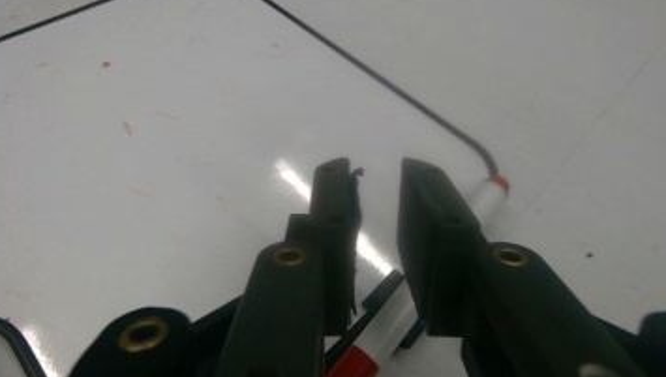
- How far from the camera would you say point <175, 147> is? Roughly is fine. Don't use digits.
- sixteen centimetres
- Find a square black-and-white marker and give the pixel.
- not found
- From where this photo was taken, how far away is the marker at <387, 331>? Roughly is fine. Don't use digits.
- eleven centimetres
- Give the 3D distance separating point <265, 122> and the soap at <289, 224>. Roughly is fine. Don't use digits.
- no soap in this image
